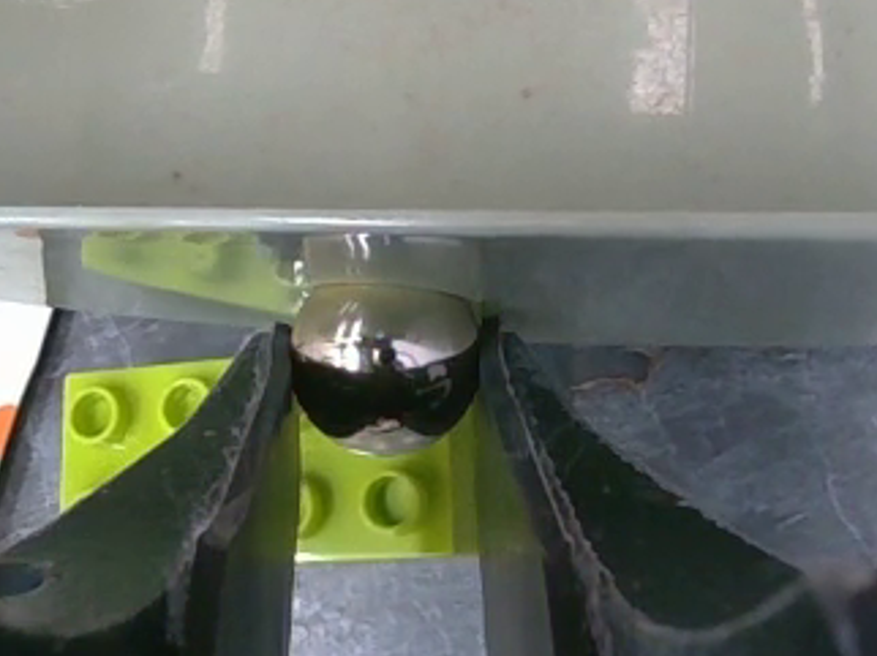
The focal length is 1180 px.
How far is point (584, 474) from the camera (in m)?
0.095
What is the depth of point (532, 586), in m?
0.084
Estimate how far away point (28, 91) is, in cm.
19.1
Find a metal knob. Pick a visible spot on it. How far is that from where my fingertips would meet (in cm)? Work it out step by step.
Where the fingertips would meet: at (390, 357), depth ≈ 15.0 cm
Metal knob: at (388, 341), depth ≈ 12.5 cm
Forward = object depth - fingertip depth = 12.5 - 15.0 = -2.5 cm
Right of the fingertips ≈ 0.0 cm
Down from the fingertips ≈ -0.4 cm
Straight-line distance = sqrt(forward^2 + right^2 + down^2) = sqrt((-2.5)^2 + 0.0^2 + (-0.4)^2) = 2.5 cm
